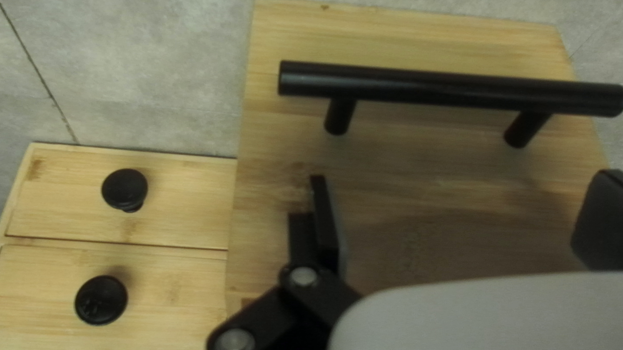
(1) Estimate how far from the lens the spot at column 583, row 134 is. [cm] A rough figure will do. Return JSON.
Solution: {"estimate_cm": 20}
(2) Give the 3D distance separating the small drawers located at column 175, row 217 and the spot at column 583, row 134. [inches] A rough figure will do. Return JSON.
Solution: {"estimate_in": 10}
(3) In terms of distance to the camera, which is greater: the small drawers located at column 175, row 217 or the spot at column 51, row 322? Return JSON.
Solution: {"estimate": "small drawers located at column 175, row 217"}
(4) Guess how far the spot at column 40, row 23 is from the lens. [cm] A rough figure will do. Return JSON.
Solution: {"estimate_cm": 24}
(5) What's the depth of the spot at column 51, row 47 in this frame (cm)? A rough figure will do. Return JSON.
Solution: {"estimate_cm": 26}
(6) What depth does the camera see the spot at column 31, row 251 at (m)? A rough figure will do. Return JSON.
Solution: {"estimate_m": 0.31}
